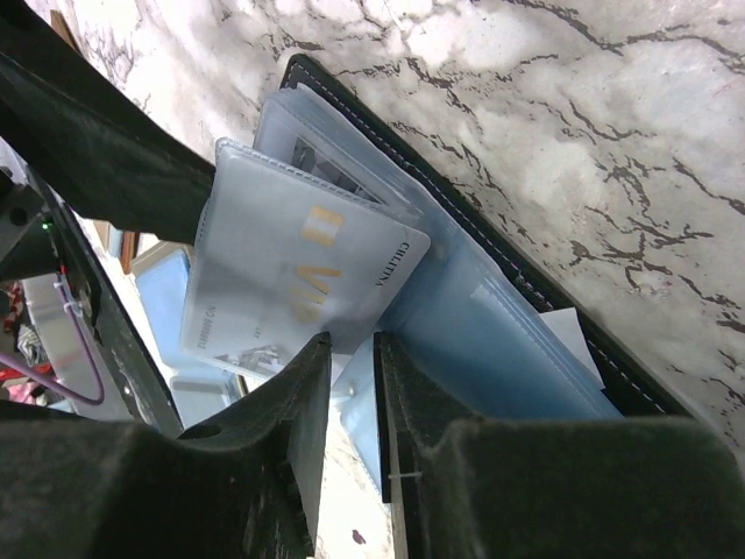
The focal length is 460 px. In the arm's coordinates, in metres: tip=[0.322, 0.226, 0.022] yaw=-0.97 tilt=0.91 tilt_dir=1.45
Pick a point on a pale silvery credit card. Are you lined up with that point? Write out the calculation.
Pale silvery credit card: pixel (300, 259)
Spot straight below the gripper: (358, 342)
Offset right in the picture ≈ -0.002 m
Offset up in the picture ≈ 0.033 m
Picture right, in the arm's axes = (cos(yaw), sin(yaw)) = (cos(-0.97), sin(-0.97)) = (0.565, -0.825)
Picture up, in the arm's axes = (-sin(yaw), cos(yaw)) = (0.825, 0.565)
Move = offset right × picture right + offset up × picture up = -0.002 × (0.565, -0.825) + 0.033 × (0.825, 0.565) = (0.026, 0.020) m
Target = tip + move = (0.322, 0.226) + (0.026, 0.020) = (0.348, 0.246) m
Length of the move = √(0.026² + 0.020²) = 0.033 m
Lined up (within 0.02 m)? 0.033 ≥ 0.02, so no
